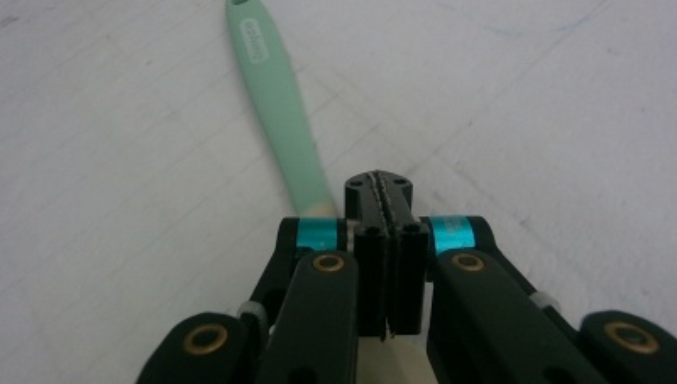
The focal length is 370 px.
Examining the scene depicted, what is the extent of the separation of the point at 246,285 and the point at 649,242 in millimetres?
113

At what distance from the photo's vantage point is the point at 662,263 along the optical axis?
9.9 cm

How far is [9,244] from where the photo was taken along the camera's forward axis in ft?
0.397

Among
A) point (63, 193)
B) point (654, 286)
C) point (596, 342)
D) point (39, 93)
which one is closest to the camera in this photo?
point (596, 342)

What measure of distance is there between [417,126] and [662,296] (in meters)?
0.081

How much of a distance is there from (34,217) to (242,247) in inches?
3.00

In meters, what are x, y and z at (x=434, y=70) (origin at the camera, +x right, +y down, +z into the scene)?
(0.034, -0.044, 0.132)

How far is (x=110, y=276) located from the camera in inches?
4.44

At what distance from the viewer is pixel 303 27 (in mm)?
147

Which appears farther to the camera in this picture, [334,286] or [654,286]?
[654,286]

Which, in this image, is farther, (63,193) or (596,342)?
(63,193)

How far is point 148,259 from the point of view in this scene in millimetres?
114

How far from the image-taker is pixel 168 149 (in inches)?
5.11

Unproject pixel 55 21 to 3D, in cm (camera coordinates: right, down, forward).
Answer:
(-12.9, -7.8, 16.5)

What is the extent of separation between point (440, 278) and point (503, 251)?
0.155ft

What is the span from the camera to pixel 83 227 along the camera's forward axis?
0.397ft

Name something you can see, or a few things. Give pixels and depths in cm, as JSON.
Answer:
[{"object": "mint-green tool handle", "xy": [275, 90], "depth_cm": 13.2}]

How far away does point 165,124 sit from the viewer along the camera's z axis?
0.135m
